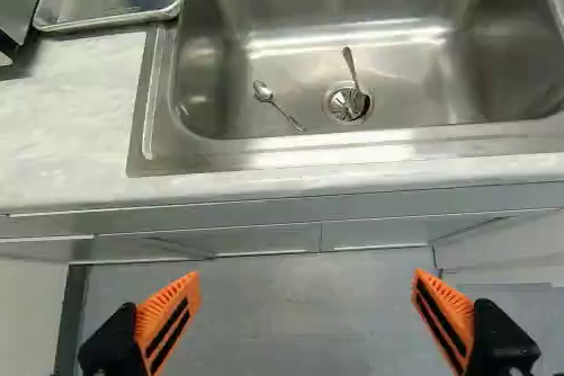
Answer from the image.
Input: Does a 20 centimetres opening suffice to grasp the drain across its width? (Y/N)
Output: Y
